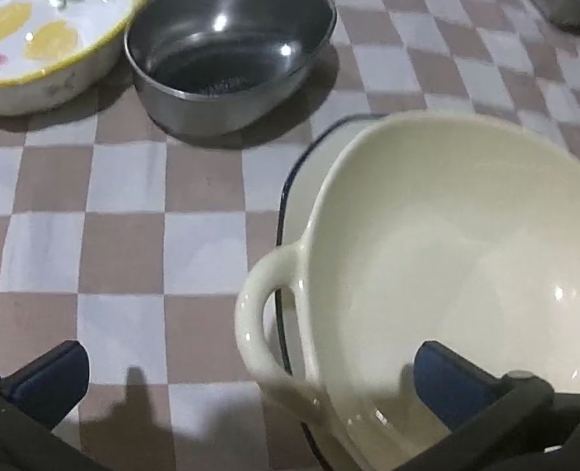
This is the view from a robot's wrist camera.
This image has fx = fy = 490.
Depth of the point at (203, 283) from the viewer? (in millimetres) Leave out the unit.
220
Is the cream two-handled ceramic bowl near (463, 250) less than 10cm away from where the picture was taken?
no
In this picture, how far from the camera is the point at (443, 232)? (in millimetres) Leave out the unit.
221
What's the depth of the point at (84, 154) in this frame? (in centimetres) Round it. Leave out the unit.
23
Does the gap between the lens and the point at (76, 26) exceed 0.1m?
yes
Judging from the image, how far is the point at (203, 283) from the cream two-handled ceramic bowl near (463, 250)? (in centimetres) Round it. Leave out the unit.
12
